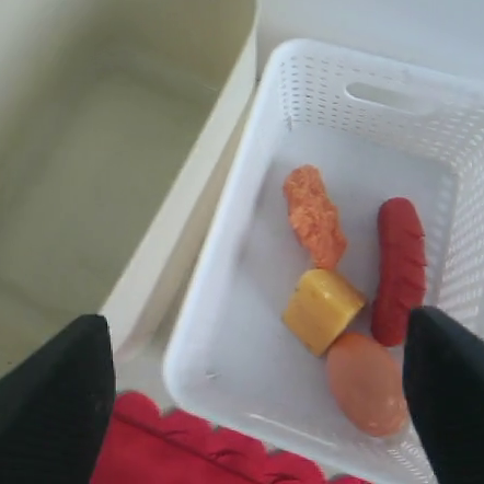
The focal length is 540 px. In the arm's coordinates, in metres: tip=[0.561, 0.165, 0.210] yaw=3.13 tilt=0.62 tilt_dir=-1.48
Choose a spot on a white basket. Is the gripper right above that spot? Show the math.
White basket: pixel (255, 325)
Where the gripper would land: (272, 346)
Gap right in the image ~ -0.011 m
Gap up in the image ~ 0.013 m
Image right, in the arm's axes = (cos(yaw), sin(yaw)) = (cos(3.13), sin(3.13)) = (-1.000, 0.012)
Image up, in the arm's axes = (-sin(yaw), cos(yaw)) = (-0.012, -1.000)
Move = gap right * image right + gap up * image up = -0.011 * (-1.000, 0.012) + 0.013 * (-0.012, -1.000) = (0.011, -0.013) m
New position = tip + move = (0.561, 0.165) + (0.011, -0.013) = (0.572, 0.152) m
Length of the move = sqrt(0.011**2 + (-0.013)**2) = 0.017 m
Lined up (within 0.02 m)? 0.017 < 0.02, so yes
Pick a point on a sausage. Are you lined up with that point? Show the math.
Sausage: pixel (401, 266)
Where the gripper would land: (272, 346)
Gap right in the image ~ 0.080 m
Gap up in the image ~ 0.049 m
Image right, in the arm's axes = (cos(yaw), sin(yaw)) = (cos(3.13), sin(3.13)) = (-1.000, 0.012)
Image up, in the arm's axes = (-sin(yaw), cos(yaw)) = (-0.012, -1.000)
Move = gap right * image right + gap up * image up = 0.080 * (-1.000, 0.012) + 0.049 * (-0.012, -1.000) = (-0.081, -0.048) m
New position = tip + move = (0.561, 0.165) + (-0.081, -0.048) = (0.480, 0.117) m
Length of the move = sqrt((-0.081)**2 + (-0.048)**2) = 0.094 m
Lined up (within 0.02 m)? 0.094 >= 0.02, so no
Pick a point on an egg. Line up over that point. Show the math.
Egg: pixel (368, 383)
Where the gripper would land: (272, 346)
Gap right in the image ~ 0.054 m
Gap up in the image ~ -0.019 m
Image right, in the arm's axes = (cos(yaw), sin(yaw)) = (cos(3.13), sin(3.13)) = (-1.000, 0.012)
Image up, in the arm's axes = (-sin(yaw), cos(yaw)) = (-0.012, -1.000)
Move = gap right * image right + gap up * image up = 0.054 * (-1.000, 0.012) + (-0.019) * (-0.012, -1.000) = (-0.054, 0.020) m
New position = tip + move = (0.561, 0.165) + (-0.054, 0.020) = (0.507, 0.185) m
Length of the move = sqrt((-0.054)**2 + 0.020**2) = 0.058 m
Lined up before moving (within 0.02 m)? 0.058 >= 0.02, so no
